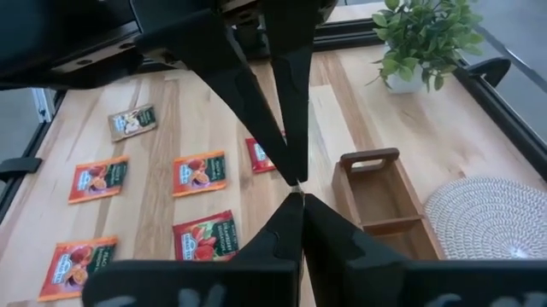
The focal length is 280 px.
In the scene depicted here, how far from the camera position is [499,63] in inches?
18.17

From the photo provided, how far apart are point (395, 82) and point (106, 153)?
470 mm

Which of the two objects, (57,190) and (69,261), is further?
(57,190)

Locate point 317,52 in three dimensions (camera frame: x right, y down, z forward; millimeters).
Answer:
(88, -211, 567)

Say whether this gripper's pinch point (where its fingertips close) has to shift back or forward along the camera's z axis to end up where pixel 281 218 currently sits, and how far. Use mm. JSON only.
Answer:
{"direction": "back", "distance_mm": 27}

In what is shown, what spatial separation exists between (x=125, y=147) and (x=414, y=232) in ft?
1.389

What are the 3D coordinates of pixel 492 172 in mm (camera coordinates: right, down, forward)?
(299, 24, 377)

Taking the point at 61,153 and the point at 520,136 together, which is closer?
the point at 520,136

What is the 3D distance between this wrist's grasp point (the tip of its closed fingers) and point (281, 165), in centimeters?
1.8

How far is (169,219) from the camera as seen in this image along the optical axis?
35.8cm

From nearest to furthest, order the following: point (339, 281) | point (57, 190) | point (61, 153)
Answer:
point (339, 281) → point (57, 190) → point (61, 153)

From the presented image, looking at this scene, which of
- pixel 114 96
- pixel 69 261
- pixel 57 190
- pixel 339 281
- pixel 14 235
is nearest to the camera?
pixel 339 281

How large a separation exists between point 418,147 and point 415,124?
4.9 centimetres

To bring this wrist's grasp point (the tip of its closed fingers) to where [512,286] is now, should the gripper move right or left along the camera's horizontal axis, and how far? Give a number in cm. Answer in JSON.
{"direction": "right", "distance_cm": 2.1}

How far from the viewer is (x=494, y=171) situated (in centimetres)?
37.8

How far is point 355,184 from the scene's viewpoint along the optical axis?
0.361 metres

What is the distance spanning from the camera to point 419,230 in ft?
0.970

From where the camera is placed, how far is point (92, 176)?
401mm

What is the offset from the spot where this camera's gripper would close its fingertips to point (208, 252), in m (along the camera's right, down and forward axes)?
(-0.088, 0.097, 0.218)

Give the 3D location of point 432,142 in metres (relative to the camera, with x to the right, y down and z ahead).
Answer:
(0.236, -0.019, 0.412)

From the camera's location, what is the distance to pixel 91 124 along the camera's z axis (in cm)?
47.1

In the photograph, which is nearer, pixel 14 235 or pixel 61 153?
pixel 14 235

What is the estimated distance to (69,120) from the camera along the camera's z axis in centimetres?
47.9

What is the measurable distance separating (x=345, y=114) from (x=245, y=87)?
1.234 feet

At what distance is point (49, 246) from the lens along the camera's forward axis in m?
0.343

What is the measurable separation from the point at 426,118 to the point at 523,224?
190 mm

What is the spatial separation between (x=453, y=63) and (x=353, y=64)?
0.180m
